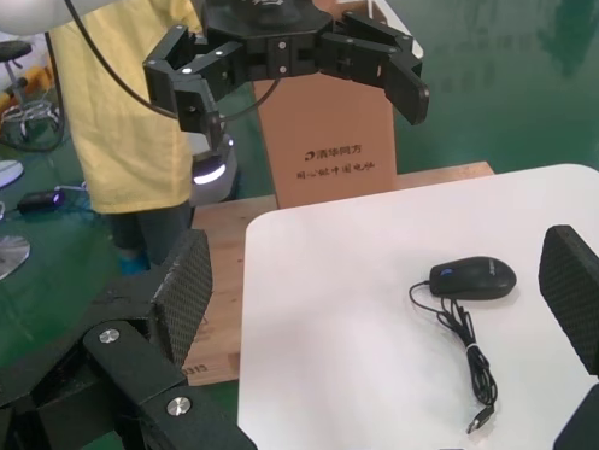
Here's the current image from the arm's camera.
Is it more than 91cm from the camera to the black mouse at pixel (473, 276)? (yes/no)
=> No
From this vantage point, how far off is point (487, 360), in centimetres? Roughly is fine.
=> 48
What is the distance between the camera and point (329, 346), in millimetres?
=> 522
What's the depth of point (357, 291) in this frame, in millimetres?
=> 573
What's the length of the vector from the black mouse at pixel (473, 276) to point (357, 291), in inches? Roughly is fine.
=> 5
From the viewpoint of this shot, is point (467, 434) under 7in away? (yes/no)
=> No
